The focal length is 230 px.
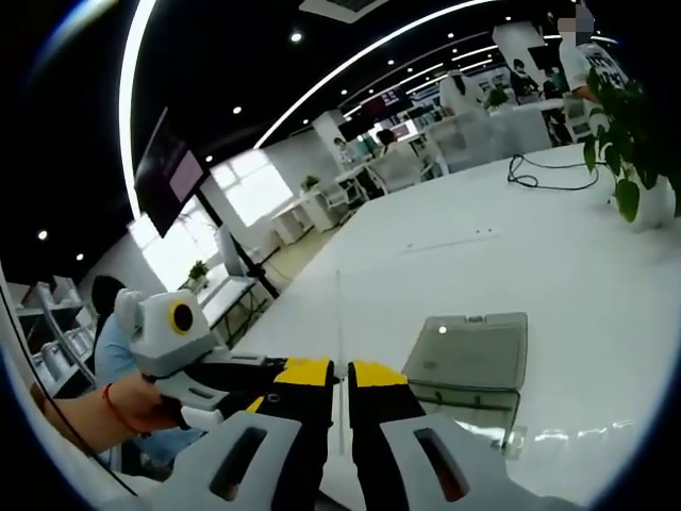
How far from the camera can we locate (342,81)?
3.893 metres

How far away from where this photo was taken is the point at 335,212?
3960mm

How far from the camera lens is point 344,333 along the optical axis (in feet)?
1.525

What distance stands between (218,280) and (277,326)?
6.176 ft

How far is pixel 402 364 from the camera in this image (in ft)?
1.053

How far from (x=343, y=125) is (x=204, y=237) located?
3511mm

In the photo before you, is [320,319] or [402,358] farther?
[320,319]

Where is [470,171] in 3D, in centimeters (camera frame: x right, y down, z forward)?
(57.8, -39.7, 83.2)

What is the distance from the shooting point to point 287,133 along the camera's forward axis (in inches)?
214.63

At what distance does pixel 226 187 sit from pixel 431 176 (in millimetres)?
4399

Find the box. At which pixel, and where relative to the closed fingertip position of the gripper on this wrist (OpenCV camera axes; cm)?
(468, 363), offset (15.9, 7.0, 10.9)

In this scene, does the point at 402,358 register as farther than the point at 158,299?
Yes

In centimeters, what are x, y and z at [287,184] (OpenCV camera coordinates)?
(-137.6, -195.8, 546.8)

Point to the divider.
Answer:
(338, 320)

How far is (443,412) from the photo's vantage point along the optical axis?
216 millimetres

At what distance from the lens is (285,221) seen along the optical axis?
4.734m

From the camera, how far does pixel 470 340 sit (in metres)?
0.262

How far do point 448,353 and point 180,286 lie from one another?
480.2cm

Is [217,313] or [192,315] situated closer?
[192,315]
